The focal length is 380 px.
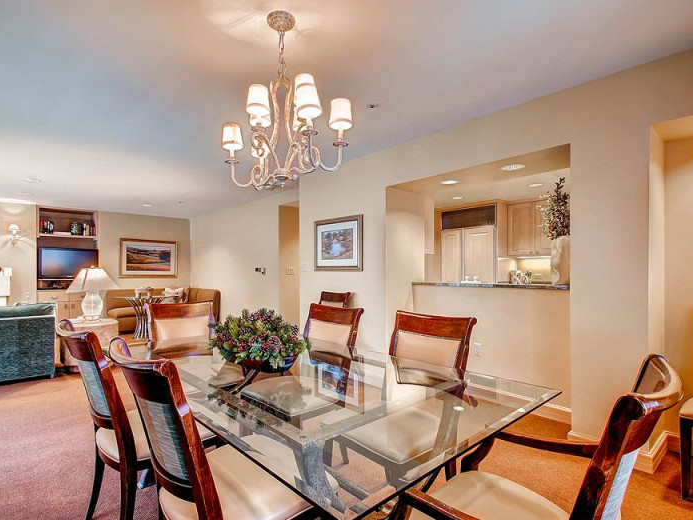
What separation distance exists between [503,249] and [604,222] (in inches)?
158

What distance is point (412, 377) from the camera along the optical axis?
2.04 m

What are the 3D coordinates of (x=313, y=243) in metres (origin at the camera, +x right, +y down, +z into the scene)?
(-0.41, -0.20, 4.58)

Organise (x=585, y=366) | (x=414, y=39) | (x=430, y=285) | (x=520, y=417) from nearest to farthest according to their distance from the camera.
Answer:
(x=520, y=417), (x=414, y=39), (x=585, y=366), (x=430, y=285)

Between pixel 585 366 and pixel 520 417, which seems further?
pixel 585 366

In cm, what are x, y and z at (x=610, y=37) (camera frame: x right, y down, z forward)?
(137, -115, 202)

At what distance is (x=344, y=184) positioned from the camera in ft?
13.8

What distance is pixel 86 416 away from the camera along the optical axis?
3059mm

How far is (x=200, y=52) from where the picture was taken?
2061mm

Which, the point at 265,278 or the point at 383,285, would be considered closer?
the point at 383,285

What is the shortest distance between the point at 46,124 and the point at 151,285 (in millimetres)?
5446

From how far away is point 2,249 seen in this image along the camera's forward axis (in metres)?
6.38

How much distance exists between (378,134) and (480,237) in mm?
3802

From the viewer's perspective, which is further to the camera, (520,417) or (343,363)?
(343,363)

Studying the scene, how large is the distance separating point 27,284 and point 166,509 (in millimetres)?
7443

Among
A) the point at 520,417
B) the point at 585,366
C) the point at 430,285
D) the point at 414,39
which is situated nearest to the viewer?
the point at 520,417

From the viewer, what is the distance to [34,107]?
2677mm

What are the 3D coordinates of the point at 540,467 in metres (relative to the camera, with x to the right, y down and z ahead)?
(1.15, 1.23, 2.29)

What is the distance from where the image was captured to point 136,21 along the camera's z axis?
1794mm

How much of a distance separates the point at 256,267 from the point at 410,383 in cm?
480

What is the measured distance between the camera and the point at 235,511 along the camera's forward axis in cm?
114

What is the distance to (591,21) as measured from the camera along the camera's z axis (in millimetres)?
1879

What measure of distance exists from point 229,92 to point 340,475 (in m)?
2.40
